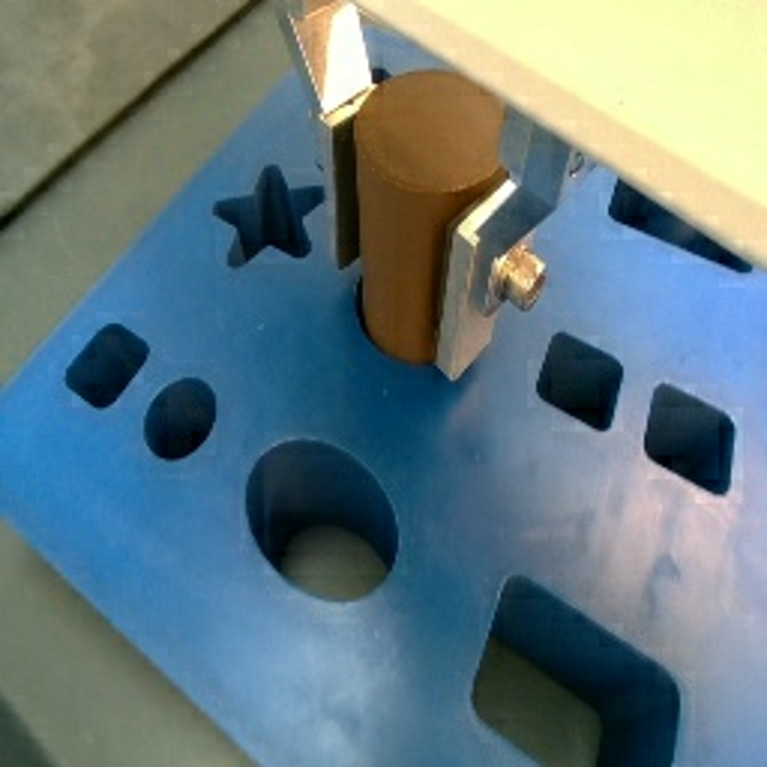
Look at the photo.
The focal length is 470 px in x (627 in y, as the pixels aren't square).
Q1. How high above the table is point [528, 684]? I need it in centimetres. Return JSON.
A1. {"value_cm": 0}

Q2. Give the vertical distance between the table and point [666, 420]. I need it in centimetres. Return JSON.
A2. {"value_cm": 3}

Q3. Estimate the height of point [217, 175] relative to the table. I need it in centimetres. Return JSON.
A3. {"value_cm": 5}

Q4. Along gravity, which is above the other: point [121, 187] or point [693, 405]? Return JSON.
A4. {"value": "point [693, 405]"}

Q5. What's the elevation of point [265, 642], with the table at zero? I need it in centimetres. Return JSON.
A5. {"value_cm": 4}

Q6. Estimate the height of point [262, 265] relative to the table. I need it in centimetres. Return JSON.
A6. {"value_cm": 5}

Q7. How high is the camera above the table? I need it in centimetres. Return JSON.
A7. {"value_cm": 17}

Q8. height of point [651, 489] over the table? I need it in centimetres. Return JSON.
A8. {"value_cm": 4}

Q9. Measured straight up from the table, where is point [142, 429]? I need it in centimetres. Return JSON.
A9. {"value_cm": 5}

